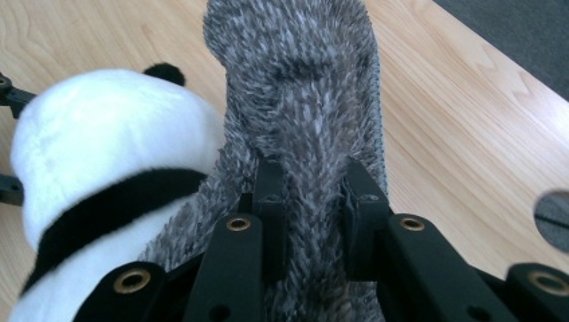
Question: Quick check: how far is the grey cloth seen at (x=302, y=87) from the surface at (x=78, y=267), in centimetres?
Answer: 11.9

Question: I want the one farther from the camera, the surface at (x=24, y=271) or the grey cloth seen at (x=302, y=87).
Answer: surface at (x=24, y=271)

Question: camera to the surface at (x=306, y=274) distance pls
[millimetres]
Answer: 82

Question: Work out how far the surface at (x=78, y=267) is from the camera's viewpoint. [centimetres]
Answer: 12.2

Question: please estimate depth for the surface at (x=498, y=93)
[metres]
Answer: 0.254

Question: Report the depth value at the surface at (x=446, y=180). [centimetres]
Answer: 23.3

